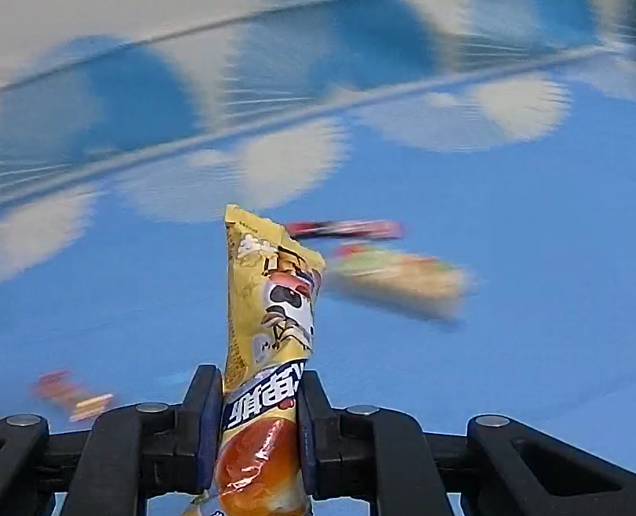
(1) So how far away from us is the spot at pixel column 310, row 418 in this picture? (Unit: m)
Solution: Maybe 0.108 m.
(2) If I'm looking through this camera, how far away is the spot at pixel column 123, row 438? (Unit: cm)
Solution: Maybe 8.5 cm.
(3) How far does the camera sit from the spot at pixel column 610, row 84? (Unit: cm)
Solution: Looks like 69.8 cm.
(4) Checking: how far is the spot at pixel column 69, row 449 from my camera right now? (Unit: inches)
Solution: It's about 3.4 in away.
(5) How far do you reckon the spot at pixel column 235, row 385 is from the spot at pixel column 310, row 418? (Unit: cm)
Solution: It comes to 2.9 cm.
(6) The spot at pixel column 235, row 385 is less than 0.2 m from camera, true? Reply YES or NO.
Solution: YES
